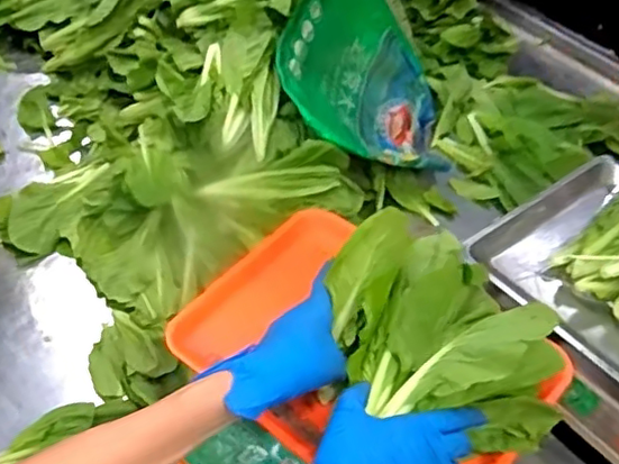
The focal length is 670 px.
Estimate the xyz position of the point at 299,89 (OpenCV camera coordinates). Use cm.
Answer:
(-1.8, -16.1, 83.6)

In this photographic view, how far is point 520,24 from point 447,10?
15.1 cm

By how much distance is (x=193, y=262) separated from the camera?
2.489 feet

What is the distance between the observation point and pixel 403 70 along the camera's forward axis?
3.232ft

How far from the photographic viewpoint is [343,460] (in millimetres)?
453

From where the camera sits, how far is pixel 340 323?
0.552 m

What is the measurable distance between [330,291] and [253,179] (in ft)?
0.900

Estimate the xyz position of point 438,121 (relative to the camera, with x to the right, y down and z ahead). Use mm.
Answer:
(175, -147, 1035)

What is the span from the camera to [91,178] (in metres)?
0.849

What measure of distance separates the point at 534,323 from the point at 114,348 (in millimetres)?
418

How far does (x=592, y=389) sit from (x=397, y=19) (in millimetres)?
558

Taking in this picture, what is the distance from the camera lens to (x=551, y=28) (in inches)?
47.75

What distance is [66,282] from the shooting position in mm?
789

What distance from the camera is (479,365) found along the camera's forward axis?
517mm

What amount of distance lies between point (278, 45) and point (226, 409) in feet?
1.644

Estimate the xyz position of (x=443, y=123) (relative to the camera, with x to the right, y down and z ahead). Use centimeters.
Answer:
(18.2, -14.6, 103.8)

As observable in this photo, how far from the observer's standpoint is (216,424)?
1.463ft
